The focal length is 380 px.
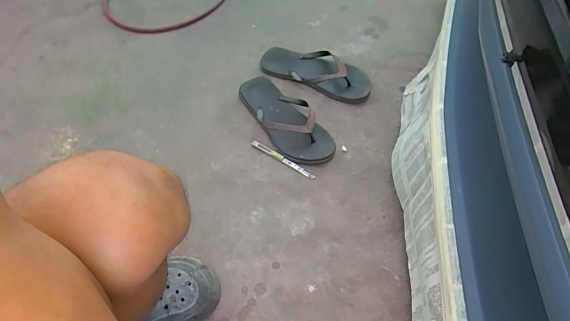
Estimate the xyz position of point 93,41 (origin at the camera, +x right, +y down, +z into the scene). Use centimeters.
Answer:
(-53.4, -33.0, 105.8)

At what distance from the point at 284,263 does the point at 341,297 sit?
10.7 centimetres

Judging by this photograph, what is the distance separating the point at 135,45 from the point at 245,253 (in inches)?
28.46

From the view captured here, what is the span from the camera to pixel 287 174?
0.738 m

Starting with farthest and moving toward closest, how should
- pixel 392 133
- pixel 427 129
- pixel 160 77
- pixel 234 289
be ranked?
pixel 160 77, pixel 392 133, pixel 234 289, pixel 427 129

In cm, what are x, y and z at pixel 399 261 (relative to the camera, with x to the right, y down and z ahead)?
(19.2, 16.9, 63.7)

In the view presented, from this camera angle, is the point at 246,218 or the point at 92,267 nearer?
the point at 92,267

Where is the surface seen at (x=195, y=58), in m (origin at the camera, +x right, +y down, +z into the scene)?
(-0.232, -0.262, 0.979)

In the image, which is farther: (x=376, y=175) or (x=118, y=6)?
(x=118, y=6)

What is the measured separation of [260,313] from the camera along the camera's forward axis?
601 millimetres

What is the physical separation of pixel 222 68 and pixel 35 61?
1.672 feet

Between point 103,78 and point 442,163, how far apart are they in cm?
82.7

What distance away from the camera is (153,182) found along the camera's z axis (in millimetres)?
300

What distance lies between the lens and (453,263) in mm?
430

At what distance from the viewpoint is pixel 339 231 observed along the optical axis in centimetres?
67.1

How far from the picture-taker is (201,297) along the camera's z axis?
56.6 centimetres

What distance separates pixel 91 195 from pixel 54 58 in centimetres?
91.1

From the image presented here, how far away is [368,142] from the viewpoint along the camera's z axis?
0.772 metres

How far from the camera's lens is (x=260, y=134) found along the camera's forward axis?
0.775 m

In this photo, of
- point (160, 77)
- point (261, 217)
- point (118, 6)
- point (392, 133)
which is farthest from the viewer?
point (118, 6)

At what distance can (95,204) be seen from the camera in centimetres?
26.0

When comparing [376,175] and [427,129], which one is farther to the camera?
[376,175]

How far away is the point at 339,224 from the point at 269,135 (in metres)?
0.230
